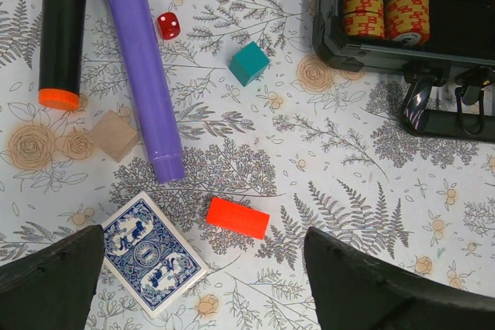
[INFO] the blue-backed card deck side relative to gripper (left/right): Left
[INFO] gripper lateral delta to the orange block: Right: 24 millimeters
[INFO] jaw tip to the red die distance: 232 millimeters
[INFO] gripper advance needed to reach the orange block: 92 millimeters
[INFO] the blue-backed card deck z distance from camera: 285 millimeters
